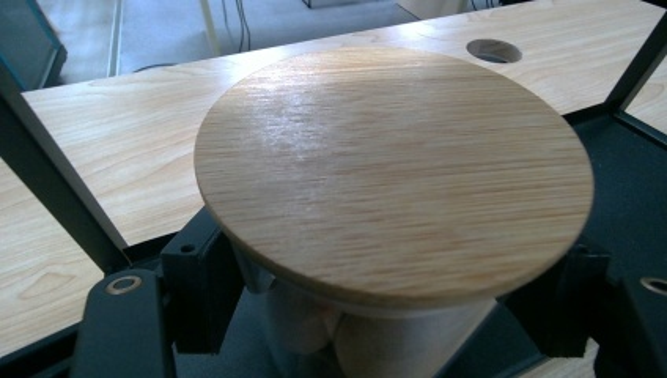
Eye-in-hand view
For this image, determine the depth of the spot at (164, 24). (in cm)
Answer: around 193.6 cm
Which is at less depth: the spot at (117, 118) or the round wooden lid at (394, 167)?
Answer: the round wooden lid at (394, 167)
